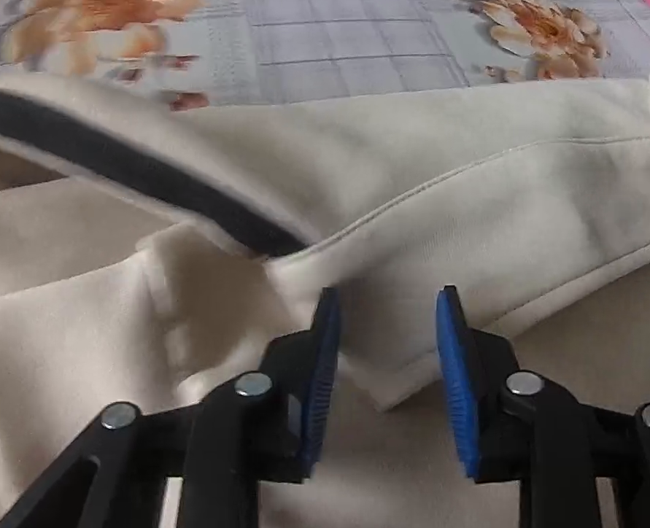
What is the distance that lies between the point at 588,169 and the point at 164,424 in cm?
15.7

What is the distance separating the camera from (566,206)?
13.4 centimetres

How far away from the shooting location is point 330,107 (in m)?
0.151

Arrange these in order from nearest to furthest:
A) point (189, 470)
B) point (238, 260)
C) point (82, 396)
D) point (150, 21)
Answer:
point (189, 470) → point (82, 396) → point (238, 260) → point (150, 21)

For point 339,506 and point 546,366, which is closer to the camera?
point 339,506

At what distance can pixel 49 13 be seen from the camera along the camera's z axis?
183mm

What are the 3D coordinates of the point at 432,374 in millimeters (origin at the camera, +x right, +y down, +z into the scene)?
(29, 31, 120)

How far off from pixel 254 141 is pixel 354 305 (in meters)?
0.056

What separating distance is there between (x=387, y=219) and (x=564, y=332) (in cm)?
8.1

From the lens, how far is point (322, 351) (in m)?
0.096

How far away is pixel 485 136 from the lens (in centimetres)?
15.2

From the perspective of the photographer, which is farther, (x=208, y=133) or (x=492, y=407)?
(x=208, y=133)

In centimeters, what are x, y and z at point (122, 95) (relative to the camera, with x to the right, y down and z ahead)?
(-6.3, -4.8, 11.9)

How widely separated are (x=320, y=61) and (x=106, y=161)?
0.390ft

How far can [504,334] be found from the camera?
124 mm

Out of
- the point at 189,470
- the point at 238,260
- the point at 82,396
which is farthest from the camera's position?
the point at 238,260

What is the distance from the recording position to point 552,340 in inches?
5.66

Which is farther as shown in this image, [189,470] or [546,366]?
[546,366]

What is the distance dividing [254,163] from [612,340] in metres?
0.144

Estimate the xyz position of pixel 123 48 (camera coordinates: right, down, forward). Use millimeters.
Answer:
(-100, -97, 181)

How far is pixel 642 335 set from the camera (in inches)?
5.81

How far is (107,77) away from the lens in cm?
17.5
